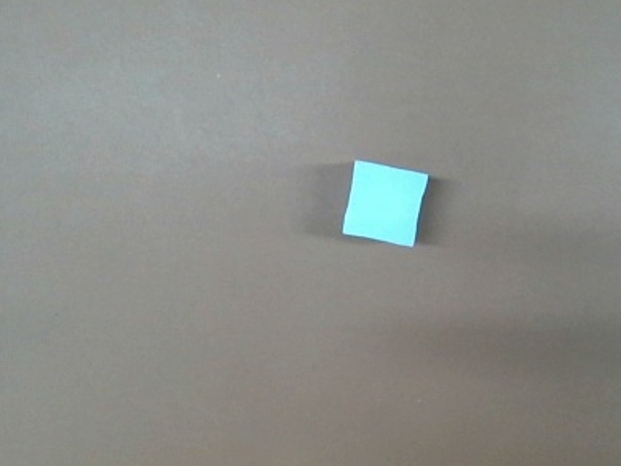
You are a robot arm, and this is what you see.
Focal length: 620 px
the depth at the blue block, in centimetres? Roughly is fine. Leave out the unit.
50
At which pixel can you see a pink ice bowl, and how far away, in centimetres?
not in the image
